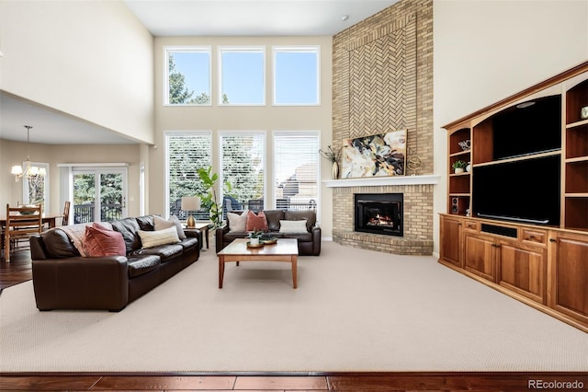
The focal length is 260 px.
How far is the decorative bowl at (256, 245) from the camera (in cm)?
406.6
